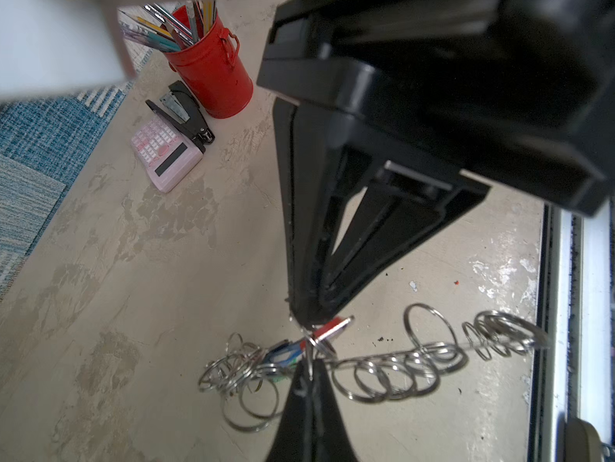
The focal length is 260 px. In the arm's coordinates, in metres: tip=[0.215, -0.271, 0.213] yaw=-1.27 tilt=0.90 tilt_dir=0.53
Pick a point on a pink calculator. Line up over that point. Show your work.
Pink calculator: at (167, 153)
Going straight down, the gripper lands at: (358, 350)
Gap right in the picture ≈ -0.278 m
Gap up in the picture ≈ 0.267 m
Picture right, in the arm's axes = (cos(yaw), sin(yaw)) = (cos(-1.27), sin(-1.27)) = (0.296, -0.955)
Picture up, in the arm's axes = (-sin(yaw), cos(yaw)) = (0.955, 0.296)
Move = gap right * picture right + gap up * picture up = -0.278 * (0.296, -0.955) + 0.267 * (0.955, 0.296) = (0.173, 0.345) m
Goal = tip + move = (0.215, -0.271) + (0.173, 0.345) = (0.388, 0.074) m
Distance to move = sqrt(0.173^2 + 0.345^2) = 0.386 m
Already lined up (within 0.02 m)? 0.386 >= 0.02, so no
